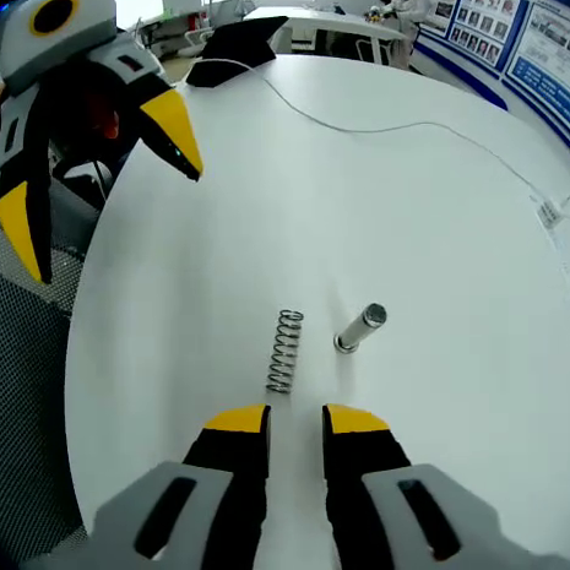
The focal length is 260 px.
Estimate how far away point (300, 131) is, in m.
0.267
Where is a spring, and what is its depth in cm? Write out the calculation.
Position in the image: (288, 324)
Endpoints: (277, 391), (292, 310)
Size in pixels = sqrt((292 - 277)^2 + (391 - 310)^2) = 82 px
Physical size ≈ 5.2 cm
Depth = focal length * physical size / size in pixels = 260 * 5.2 / 82 = 16.5 cm
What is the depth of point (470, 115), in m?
0.379
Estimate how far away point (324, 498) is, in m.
0.122
